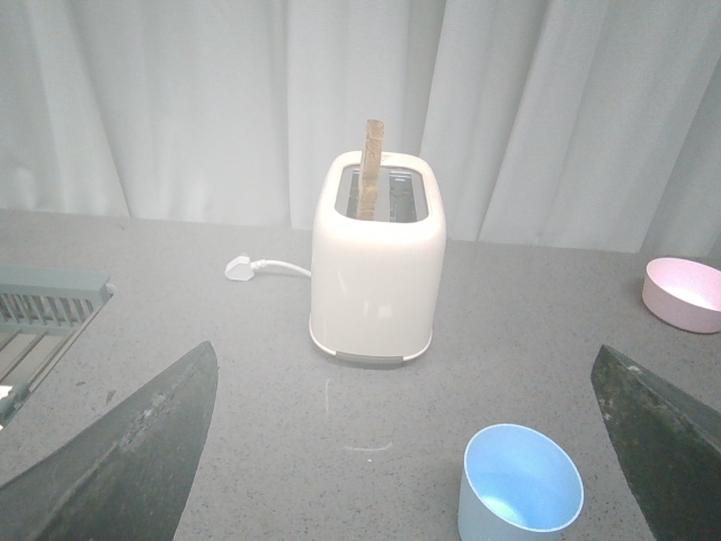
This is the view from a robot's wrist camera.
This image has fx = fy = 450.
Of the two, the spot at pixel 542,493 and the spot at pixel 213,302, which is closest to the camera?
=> The spot at pixel 542,493
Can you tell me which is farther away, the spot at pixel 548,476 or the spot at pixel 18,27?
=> The spot at pixel 18,27
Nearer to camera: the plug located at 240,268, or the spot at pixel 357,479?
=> The spot at pixel 357,479
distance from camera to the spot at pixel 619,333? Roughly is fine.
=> 55 centimeters
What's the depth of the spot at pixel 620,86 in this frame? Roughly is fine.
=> 58 centimeters
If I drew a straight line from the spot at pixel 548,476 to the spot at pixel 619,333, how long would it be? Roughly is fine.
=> 30 centimeters
